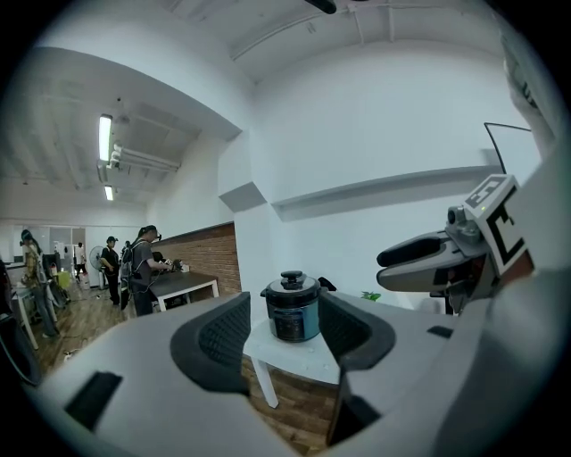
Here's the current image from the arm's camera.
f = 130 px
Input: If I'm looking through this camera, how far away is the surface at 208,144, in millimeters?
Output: Roughly 1568 mm
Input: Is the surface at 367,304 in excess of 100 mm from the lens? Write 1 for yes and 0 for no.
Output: 0
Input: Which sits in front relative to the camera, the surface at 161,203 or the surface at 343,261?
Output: The surface at 343,261
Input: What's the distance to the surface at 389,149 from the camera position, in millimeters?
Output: Roughly 637 mm
